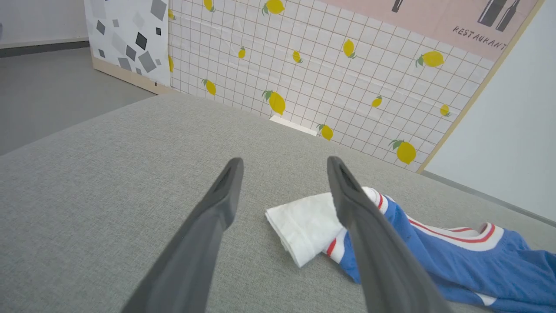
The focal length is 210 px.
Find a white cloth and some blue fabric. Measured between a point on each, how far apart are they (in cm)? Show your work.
White cloth: pixel (304, 221), depth ~ 20.5 cm
Blue fabric: pixel (506, 272), depth ~ 20.7 cm
Offset across the image ~ 22.5 cm
Depth offset = 20.7 - 20.5 = 0.2 cm
Total distance = sqrt(offset across the image**2 + depth offset**2) = sqrt(22.5**2 + 0.2**2) = 22.5 cm
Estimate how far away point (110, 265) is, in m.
0.163
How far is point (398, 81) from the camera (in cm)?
77.0
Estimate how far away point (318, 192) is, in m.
0.282
